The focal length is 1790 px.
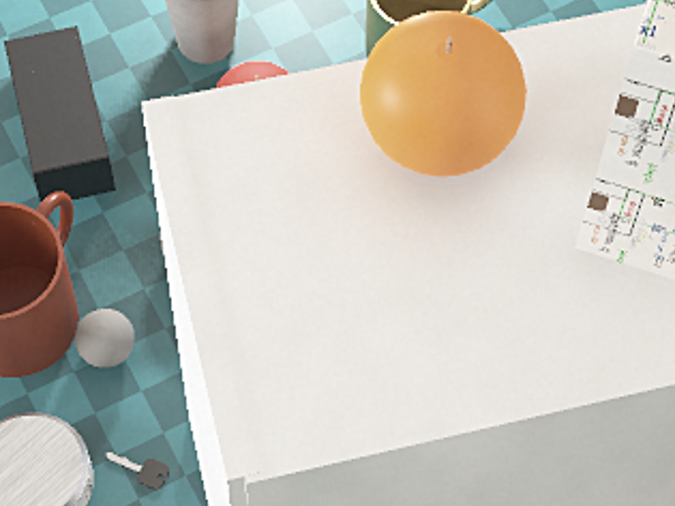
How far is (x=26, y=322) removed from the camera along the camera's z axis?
49.04 inches

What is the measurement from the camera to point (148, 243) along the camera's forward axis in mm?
1369

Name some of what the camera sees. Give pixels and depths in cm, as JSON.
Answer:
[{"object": "ball", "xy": [103, 337], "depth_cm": 128.8}]

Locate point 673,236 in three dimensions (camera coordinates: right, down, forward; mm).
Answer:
(159, -8, 843)

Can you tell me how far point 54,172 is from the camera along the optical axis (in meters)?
1.340

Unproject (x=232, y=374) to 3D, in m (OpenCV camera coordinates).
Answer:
(-0.050, 0.057, 0.853)

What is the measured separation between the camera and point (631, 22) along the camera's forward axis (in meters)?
0.948

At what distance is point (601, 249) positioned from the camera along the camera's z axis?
0.878 metres

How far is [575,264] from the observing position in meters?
0.882

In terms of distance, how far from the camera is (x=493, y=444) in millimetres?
867

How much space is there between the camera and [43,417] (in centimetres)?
126.6
